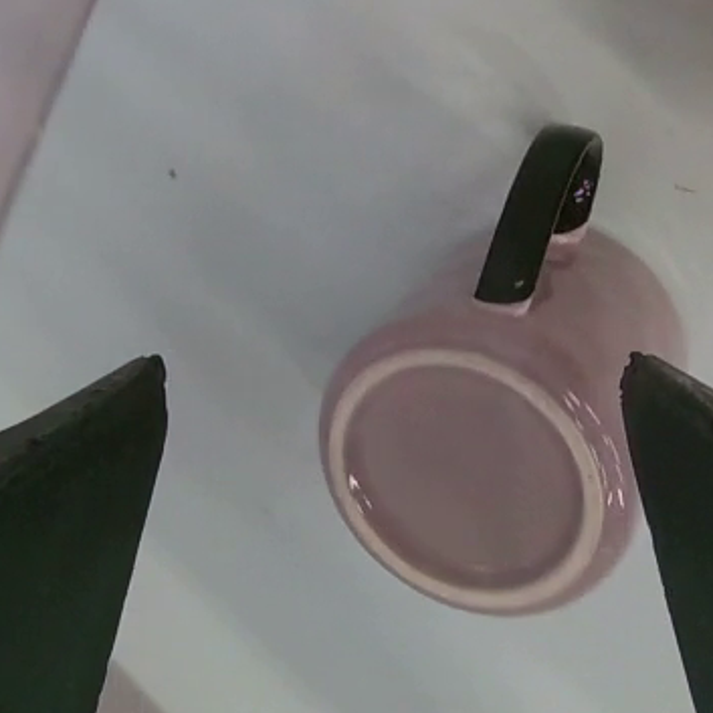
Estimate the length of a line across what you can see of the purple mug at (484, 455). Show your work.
True span ≈ 11.6 cm
Edges: (388, 567), (647, 267)
Apparent span = sqrt((647 - 388)^2 + (567 - 267)^2) = 396 px
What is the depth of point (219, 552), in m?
0.359
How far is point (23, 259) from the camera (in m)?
0.360
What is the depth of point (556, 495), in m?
0.178
